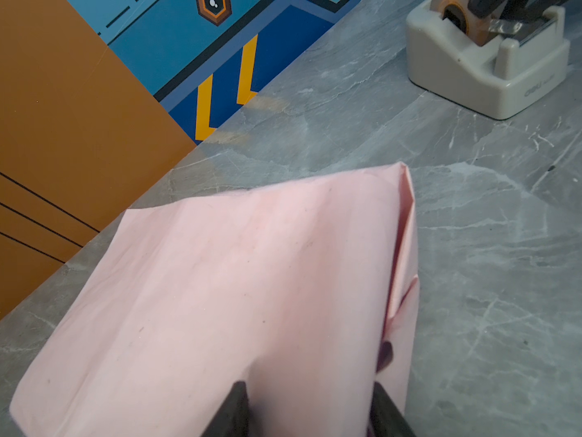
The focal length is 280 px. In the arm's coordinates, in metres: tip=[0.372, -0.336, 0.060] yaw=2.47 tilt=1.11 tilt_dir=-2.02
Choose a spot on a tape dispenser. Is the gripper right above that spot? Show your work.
Tape dispenser: at (491, 81)
Where the gripper would land: (306, 401)
Error right in the picture ≈ 0.120 m
Error up in the picture ≈ 0.177 m
Picture right, in the arm's axes = (cos(yaw), sin(yaw)) = (cos(2.47), sin(2.47)) = (-0.783, 0.622)
Picture up, in the arm's axes = (-sin(yaw), cos(yaw)) = (-0.622, -0.783)
Move = error right · picture right + error up · picture up = 0.120 · (-0.783, 0.622) + 0.177 · (-0.622, -0.783) = (-0.204, -0.064) m
Target = tip + move = (0.372, -0.336) + (-0.204, -0.064) = (0.168, -0.400) m
Distance to move = √((-0.204)² + (-0.064)²) = 0.214 m
Lined up (within 0.02 m)? 0.214 ≥ 0.02, so no
